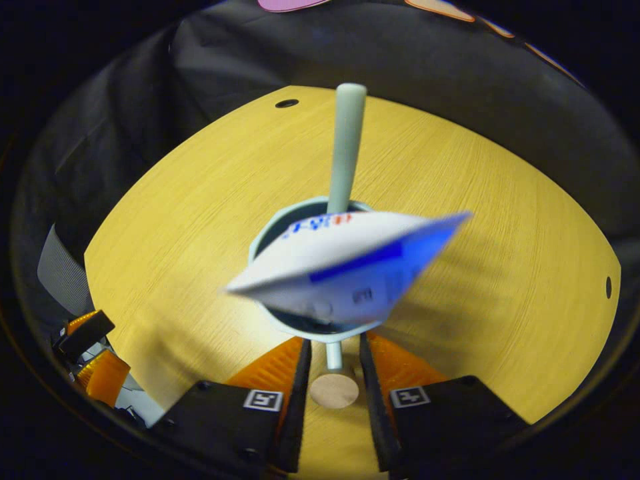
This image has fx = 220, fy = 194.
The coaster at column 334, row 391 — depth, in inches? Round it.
4 in.
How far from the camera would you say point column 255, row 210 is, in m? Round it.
0.27 m.
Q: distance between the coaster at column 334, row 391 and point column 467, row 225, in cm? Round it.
25 cm.
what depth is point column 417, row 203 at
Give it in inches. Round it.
10 in.
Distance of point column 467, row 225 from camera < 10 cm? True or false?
False.
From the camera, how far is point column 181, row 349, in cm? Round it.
19 cm.
